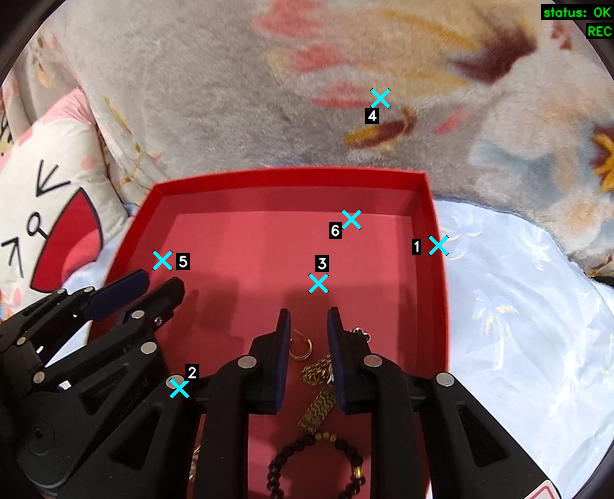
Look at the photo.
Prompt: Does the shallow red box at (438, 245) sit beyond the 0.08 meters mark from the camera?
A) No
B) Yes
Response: B

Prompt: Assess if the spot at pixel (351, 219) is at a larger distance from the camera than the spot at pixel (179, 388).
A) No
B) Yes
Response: B

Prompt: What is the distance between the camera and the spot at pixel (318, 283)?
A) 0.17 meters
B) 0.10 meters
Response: A

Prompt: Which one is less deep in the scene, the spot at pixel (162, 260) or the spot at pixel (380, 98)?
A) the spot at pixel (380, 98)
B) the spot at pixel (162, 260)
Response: A

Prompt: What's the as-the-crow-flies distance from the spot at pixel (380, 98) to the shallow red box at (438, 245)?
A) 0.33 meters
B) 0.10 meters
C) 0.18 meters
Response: B

